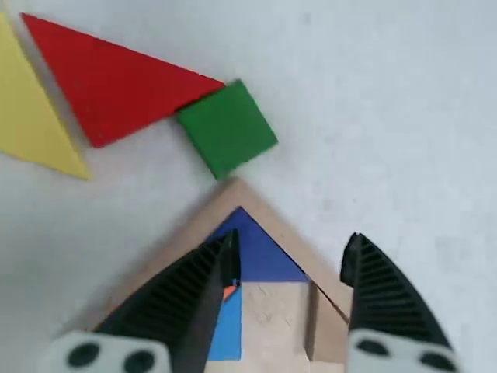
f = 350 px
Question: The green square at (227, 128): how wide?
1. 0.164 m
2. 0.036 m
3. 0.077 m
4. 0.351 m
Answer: 2. 0.036 m

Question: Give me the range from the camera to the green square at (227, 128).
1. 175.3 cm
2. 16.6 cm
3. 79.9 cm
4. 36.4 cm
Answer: 2. 16.6 cm

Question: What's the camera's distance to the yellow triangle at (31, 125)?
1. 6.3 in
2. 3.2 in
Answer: 1. 6.3 in

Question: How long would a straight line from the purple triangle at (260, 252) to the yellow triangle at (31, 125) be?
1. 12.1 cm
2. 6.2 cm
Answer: 1. 12.1 cm

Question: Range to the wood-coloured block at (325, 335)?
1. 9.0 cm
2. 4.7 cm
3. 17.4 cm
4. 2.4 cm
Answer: 3. 17.4 cm

